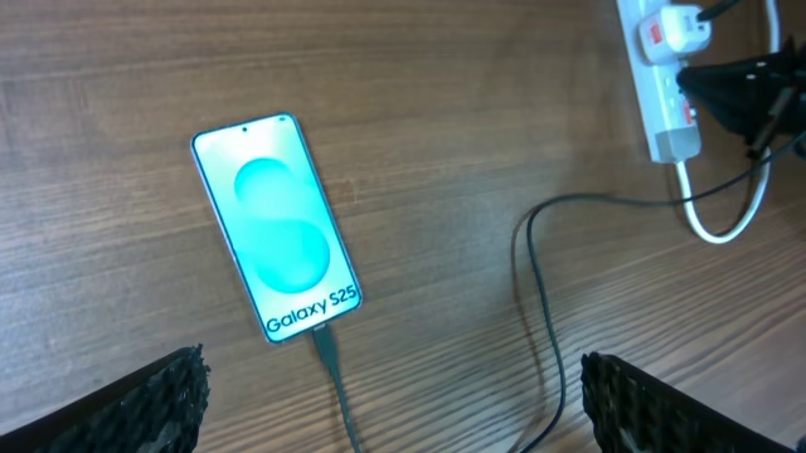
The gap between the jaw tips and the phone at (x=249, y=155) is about two hundred seventeen millimetres.
